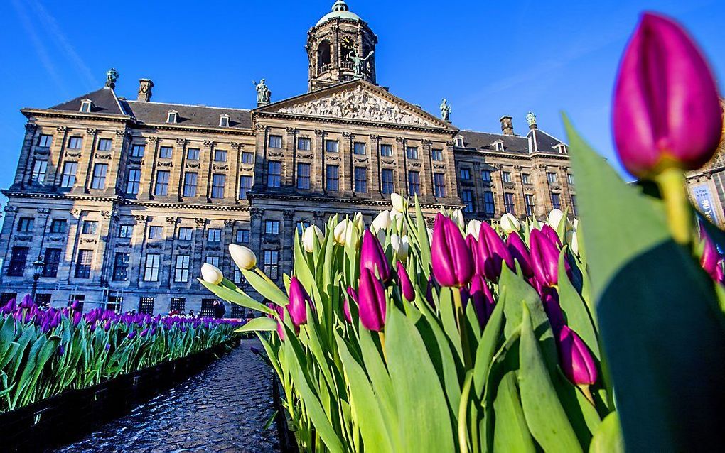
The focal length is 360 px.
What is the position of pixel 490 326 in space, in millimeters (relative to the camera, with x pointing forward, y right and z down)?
(737, 265, 207)

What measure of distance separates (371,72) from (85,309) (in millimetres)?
29926

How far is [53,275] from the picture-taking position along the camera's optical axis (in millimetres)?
24391

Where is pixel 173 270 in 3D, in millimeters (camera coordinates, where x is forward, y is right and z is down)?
(26156, -13803, 3249)

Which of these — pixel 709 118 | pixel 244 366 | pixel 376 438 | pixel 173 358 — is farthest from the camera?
pixel 244 366

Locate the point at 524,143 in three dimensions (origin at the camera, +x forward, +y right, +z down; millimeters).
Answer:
(38281, 17386, -8940)

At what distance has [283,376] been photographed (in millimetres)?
2438

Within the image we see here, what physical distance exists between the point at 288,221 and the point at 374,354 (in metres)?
24.3

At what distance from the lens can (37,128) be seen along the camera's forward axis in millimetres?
27125

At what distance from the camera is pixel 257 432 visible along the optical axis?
258cm

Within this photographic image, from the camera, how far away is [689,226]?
38 cm

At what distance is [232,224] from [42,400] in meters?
26.8

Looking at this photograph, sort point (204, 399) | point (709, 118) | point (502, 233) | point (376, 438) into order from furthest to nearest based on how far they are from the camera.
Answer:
point (204, 399) → point (502, 233) → point (376, 438) → point (709, 118)

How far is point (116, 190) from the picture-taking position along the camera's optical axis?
87.2ft

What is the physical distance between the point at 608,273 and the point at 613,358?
4.2 inches

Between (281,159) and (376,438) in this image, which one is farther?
(281,159)

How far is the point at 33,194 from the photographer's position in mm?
25328

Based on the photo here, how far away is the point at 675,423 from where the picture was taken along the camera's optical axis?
39 cm

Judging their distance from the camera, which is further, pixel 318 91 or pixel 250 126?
pixel 250 126

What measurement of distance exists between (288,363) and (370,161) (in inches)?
1058

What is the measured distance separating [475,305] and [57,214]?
32.9m

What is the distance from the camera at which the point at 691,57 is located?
414 mm

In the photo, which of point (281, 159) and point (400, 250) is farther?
point (281, 159)
